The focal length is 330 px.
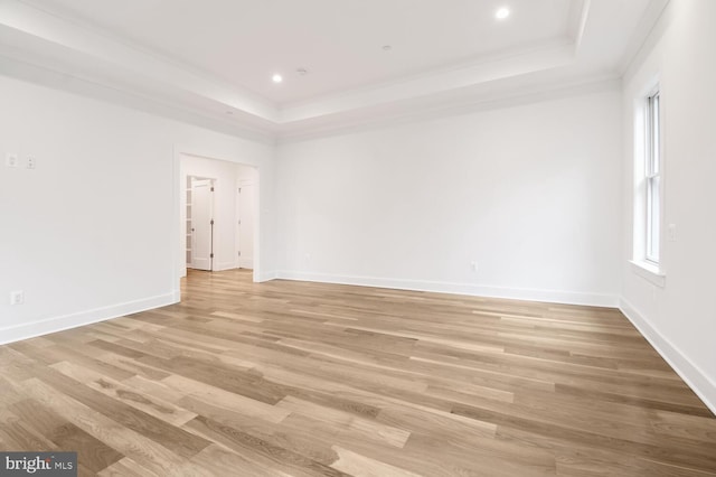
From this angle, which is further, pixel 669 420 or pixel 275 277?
pixel 275 277

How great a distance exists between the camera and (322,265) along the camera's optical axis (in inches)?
247

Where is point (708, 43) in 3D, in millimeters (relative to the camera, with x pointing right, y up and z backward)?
(2171, 1208, -2066)

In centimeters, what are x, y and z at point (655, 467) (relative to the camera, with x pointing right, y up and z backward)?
(129, -99, -145)

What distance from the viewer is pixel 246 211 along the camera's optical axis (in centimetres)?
839

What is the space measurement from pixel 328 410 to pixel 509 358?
155cm

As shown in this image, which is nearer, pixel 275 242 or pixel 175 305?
pixel 175 305

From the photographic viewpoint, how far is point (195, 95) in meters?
4.46

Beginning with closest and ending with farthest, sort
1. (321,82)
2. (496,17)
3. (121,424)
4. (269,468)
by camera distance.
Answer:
(269,468), (121,424), (496,17), (321,82)

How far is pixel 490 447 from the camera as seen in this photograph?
1588 millimetres

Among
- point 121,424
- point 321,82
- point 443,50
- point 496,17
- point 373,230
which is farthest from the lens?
point 373,230

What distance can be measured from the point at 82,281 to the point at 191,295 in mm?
1600

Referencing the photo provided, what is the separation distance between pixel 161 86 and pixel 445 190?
4098mm

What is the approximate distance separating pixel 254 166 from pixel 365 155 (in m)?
2.06

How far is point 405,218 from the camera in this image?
18.0 feet

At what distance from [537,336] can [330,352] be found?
1.97 m

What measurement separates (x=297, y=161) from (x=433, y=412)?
542 cm

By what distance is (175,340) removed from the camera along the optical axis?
310cm

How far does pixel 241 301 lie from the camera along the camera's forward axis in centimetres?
466

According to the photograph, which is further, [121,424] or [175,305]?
[175,305]

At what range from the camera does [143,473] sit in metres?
1.43

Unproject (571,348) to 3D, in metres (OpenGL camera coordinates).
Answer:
(1.82, -0.94, -2.85)

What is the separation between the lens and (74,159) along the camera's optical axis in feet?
11.9
